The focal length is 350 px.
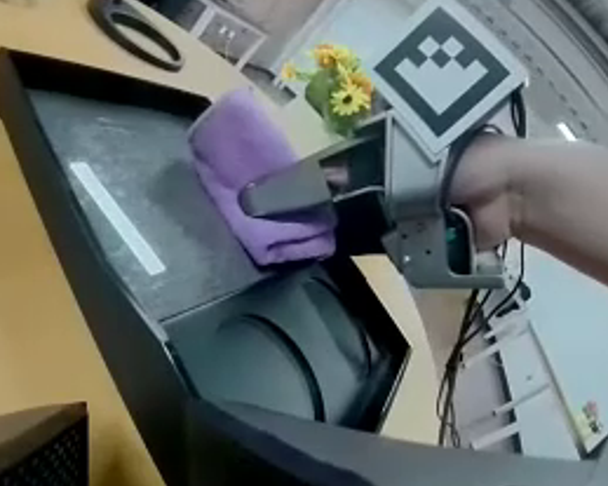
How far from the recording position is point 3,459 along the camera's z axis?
5.0 cm

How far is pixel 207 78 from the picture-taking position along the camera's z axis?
0.53 meters

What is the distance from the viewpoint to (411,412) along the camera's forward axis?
359 millimetres

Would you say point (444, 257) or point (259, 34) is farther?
point (259, 34)

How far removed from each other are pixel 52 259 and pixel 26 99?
0.315 feet

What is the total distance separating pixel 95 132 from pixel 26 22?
7.87 inches

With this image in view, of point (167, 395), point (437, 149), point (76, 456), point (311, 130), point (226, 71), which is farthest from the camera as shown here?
point (226, 71)

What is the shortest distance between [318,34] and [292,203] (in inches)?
225.27

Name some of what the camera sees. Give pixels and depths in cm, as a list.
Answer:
- cloth [242,151]: 26.1 cm

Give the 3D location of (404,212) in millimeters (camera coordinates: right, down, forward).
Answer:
(57, -17, 213)

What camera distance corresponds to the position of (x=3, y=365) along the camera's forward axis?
99mm

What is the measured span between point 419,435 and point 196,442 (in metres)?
0.32

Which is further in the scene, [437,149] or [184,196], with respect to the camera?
[184,196]

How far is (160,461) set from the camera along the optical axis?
129 mm

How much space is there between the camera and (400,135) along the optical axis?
197 mm

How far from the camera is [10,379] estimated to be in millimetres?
99

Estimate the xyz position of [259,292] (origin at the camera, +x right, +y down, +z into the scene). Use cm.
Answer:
(-2.9, 3.3, 24.2)

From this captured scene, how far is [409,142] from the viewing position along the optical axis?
19.6 cm
